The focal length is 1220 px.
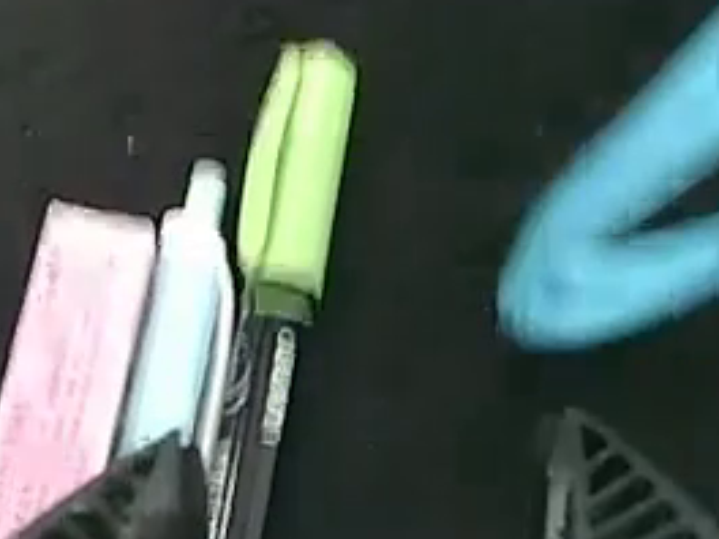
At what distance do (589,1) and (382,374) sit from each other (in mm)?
73

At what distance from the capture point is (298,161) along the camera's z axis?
182mm

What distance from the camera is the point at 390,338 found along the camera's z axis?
0.185m

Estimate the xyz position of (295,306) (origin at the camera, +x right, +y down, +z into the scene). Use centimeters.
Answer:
(-0.9, 0.5, 17.9)

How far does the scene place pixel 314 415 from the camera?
0.592 feet

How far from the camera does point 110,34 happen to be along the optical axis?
0.656ft

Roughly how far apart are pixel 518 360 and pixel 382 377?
0.021m

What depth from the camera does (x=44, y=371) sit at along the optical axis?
0.173 m

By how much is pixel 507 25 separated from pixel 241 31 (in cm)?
4.4

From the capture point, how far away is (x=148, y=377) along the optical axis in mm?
174

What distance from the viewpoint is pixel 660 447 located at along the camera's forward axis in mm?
182

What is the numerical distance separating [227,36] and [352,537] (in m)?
0.083

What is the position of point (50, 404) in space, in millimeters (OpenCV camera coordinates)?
(-44, 19, 172)

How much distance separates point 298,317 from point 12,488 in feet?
0.153

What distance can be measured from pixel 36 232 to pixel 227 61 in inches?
1.64

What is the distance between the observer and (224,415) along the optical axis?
17.5cm

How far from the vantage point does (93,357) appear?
17.4 cm

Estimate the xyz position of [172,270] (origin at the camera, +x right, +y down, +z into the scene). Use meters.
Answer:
(-0.027, 0.000, 0.179)
